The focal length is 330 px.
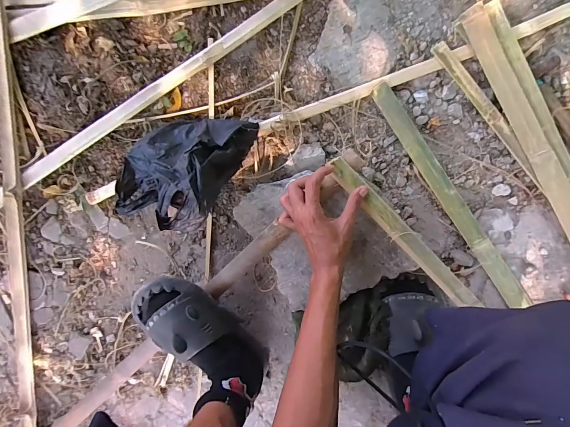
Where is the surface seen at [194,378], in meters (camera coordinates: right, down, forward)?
(-0.193, 0.353, 0.711)

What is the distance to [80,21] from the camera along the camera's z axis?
60.4 centimetres

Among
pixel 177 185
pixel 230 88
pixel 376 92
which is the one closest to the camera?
pixel 177 185

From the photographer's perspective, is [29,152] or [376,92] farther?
[29,152]

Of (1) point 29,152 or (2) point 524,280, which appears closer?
(2) point 524,280

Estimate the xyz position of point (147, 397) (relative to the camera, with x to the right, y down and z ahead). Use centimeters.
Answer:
(-30.1, 40.5, 73.6)

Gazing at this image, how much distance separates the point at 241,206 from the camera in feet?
1.885

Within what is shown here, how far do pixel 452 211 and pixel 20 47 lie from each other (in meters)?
0.823

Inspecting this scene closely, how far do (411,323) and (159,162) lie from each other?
496mm

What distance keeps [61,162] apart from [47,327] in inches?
14.11

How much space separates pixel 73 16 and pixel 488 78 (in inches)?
28.50

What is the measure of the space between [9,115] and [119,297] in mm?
397

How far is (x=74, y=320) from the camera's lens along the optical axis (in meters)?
0.712

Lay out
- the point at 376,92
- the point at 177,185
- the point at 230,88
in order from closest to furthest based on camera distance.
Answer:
the point at 177,185 → the point at 376,92 → the point at 230,88

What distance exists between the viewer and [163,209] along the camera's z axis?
1.649 feet

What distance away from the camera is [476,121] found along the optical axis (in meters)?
0.567

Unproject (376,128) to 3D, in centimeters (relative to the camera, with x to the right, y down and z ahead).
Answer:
(16.7, -15.4, 59.2)

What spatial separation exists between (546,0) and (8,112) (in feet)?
3.146

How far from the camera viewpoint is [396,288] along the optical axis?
0.594 m

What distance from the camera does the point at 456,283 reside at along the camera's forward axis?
0.517 meters

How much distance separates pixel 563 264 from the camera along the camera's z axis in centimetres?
56.0

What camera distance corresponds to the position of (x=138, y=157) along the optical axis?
565mm

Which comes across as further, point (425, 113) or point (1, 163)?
point (1, 163)
